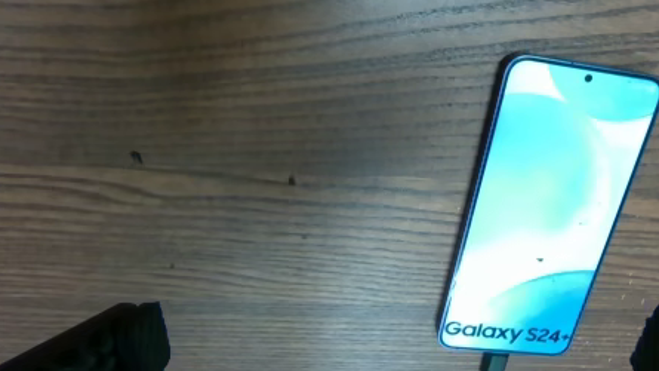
* **real distance the spot at <658, 339> to the spot at <442, 264>:** 15.9cm
* **real distance the spot at <562, 284> to the spot at <316, 64>:** 16.5cm
* **real distance the spot at <474, 275> to the spot at <647, 315>:** 11.3cm
* **the spot at <510, 248> depth (from camera):** 23.1cm
* **depth of the spot at <562, 284>:** 23.8cm
* **depth order the spot at <647, 315> vs the spot at <658, 339> - farther:** the spot at <647, 315>
* **depth reading for the spot at <442, 264>:** 24.5cm
* **the spot at <474, 275> depth value:** 23.8cm
